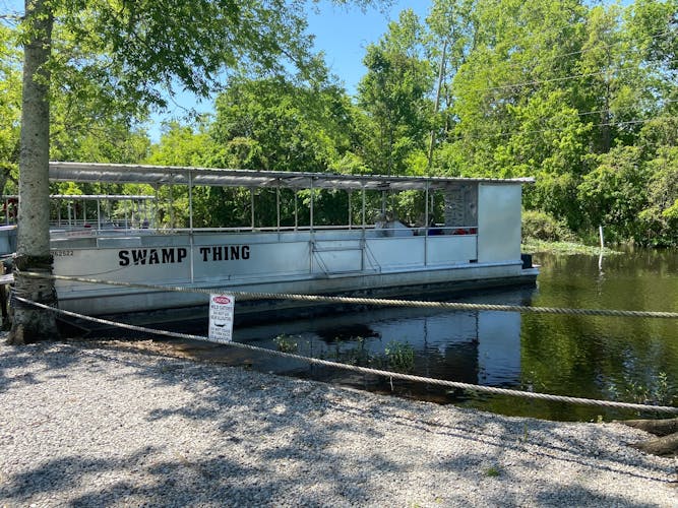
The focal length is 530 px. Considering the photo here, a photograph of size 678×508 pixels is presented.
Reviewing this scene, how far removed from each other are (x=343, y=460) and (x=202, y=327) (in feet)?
29.4

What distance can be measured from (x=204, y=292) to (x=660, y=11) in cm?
4773

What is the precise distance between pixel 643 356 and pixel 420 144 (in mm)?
33045

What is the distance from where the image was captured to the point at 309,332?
40.4 ft

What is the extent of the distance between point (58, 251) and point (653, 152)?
41.1m

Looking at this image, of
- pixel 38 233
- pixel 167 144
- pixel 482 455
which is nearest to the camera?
pixel 482 455

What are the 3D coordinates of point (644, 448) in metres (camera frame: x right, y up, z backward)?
(2.49, -1.58, -4.34)

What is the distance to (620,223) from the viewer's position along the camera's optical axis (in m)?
39.8

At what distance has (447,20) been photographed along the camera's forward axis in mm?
47469

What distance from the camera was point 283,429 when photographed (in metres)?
4.79

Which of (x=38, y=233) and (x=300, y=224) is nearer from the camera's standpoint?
(x=38, y=233)

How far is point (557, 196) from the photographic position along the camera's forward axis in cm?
4141

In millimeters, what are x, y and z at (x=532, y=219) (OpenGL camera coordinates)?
(14477, 2552, -39938)

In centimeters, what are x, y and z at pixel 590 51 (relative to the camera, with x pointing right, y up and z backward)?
(1959, 1582, -4156)

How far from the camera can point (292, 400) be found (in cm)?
561

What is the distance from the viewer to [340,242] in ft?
51.1

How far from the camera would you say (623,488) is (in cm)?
371

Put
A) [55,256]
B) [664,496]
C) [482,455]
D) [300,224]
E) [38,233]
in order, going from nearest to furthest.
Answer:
1. [664,496]
2. [482,455]
3. [38,233]
4. [55,256]
5. [300,224]

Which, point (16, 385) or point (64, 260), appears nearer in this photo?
point (16, 385)

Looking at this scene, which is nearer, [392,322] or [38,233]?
[38,233]

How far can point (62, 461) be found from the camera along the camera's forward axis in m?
4.07

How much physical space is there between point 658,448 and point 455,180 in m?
13.3

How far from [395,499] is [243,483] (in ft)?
3.51
